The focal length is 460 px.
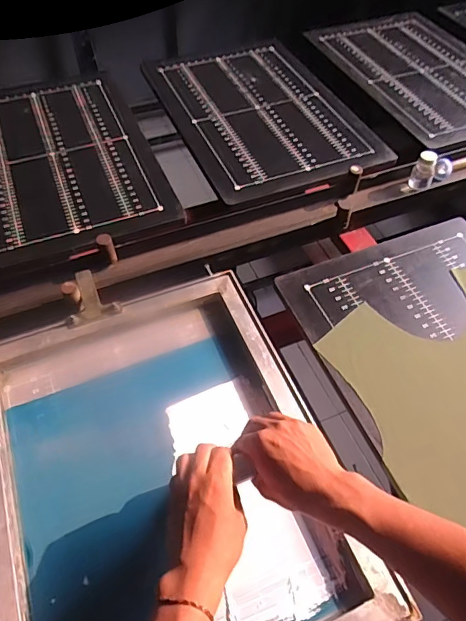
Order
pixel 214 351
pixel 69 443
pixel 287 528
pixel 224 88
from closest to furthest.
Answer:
pixel 287 528 < pixel 69 443 < pixel 214 351 < pixel 224 88

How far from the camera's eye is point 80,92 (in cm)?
107.9

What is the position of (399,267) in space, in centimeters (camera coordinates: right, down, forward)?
(28.3, -7.3, 78.1)

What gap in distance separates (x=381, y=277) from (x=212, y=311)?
0.295m

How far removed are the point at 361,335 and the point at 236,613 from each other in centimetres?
40.3

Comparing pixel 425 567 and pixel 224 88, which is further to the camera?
pixel 224 88

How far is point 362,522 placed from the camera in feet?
1.308

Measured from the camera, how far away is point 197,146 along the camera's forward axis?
97.1cm

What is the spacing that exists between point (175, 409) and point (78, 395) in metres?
0.138

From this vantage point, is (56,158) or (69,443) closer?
(69,443)

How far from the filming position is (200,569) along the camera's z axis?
396 mm

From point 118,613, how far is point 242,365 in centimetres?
32.8

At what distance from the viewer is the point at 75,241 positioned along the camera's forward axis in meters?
0.811

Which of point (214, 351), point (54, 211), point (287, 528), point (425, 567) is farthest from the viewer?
point (54, 211)

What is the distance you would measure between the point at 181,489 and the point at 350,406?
28.0 cm

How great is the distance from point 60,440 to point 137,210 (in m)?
0.441

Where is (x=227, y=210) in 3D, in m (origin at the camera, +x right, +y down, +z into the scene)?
(-0.009, -0.189, 0.868)

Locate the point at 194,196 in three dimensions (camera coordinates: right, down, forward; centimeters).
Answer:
(-7.4, -22.0, 88.8)

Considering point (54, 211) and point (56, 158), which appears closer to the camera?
point (54, 211)

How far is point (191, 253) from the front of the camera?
787 mm

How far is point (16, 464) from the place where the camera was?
0.590 meters

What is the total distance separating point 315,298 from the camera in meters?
0.749

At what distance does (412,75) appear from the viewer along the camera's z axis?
44.09 inches
